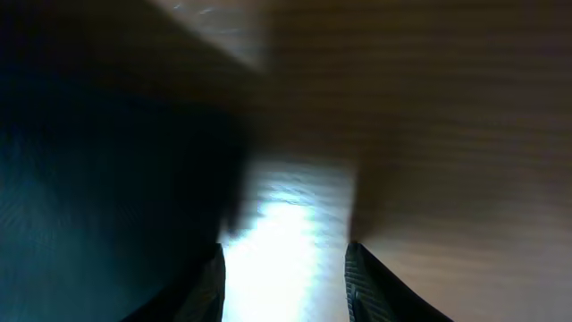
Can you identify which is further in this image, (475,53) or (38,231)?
(38,231)

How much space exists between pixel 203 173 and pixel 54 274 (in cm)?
7.7

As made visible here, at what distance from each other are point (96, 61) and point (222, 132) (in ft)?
0.131

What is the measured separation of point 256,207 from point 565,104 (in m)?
0.091

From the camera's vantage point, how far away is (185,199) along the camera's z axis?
95mm

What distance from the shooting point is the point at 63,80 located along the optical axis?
83 millimetres

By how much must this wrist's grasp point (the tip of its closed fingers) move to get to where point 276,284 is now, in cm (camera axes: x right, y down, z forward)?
(-0.2, 1.2, 1.3)

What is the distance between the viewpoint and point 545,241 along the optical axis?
0.093 meters

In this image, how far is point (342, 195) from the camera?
9.2 cm

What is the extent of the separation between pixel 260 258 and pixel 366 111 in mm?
62

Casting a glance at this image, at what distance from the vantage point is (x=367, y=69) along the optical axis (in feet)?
0.252

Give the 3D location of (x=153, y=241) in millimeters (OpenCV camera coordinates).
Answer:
(-46, 29, 102)

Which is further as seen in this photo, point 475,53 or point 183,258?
point 183,258

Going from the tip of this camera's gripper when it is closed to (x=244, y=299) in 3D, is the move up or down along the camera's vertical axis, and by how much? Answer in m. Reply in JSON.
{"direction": "down", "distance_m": 0.019}

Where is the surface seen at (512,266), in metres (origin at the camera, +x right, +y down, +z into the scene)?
(0.078, 0.037, 0.098)

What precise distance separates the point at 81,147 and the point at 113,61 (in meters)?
0.030

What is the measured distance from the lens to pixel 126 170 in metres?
0.091

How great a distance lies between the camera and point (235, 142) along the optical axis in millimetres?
86

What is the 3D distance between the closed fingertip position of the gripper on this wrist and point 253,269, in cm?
1.6

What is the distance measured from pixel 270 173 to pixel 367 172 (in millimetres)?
30

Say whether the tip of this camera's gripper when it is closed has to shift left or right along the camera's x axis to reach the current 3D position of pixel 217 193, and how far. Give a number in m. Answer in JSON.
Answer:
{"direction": "left", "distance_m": 0.021}

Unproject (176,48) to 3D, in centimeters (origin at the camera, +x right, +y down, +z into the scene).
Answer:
(-2.9, -3.0, 7.7)

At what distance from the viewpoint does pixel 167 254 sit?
0.104m

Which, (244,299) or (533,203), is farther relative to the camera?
(244,299)

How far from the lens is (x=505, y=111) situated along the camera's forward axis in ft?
0.256
